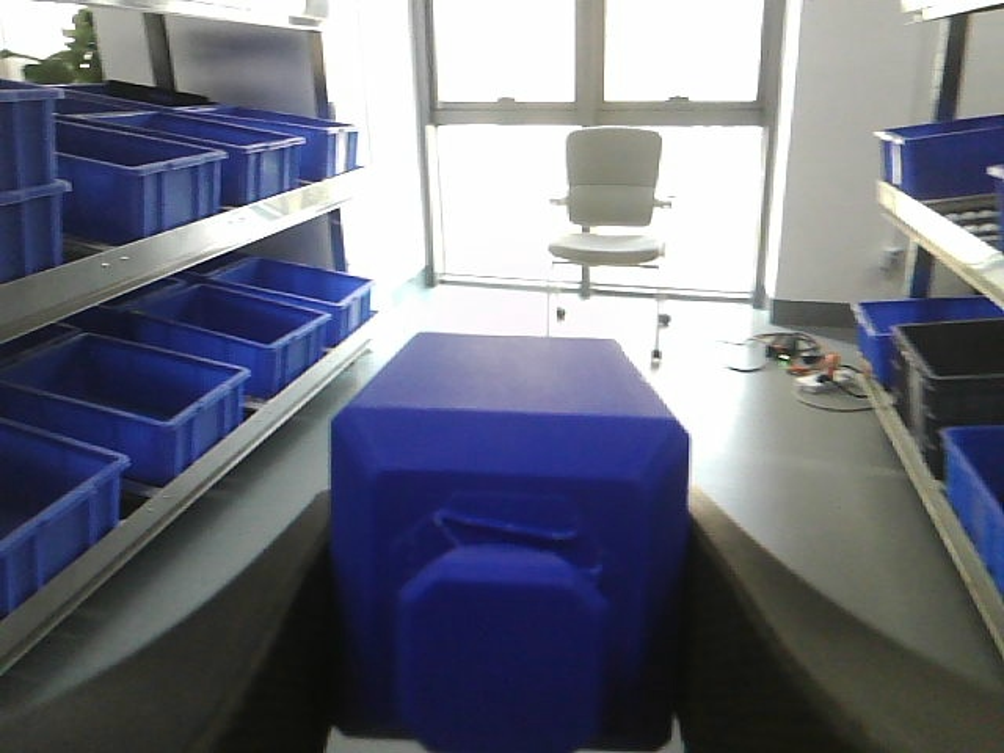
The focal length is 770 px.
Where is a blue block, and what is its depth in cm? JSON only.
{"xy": [512, 472], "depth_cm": 8.9}
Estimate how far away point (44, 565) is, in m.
1.38
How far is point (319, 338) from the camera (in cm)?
243.0
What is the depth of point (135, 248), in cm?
157.7
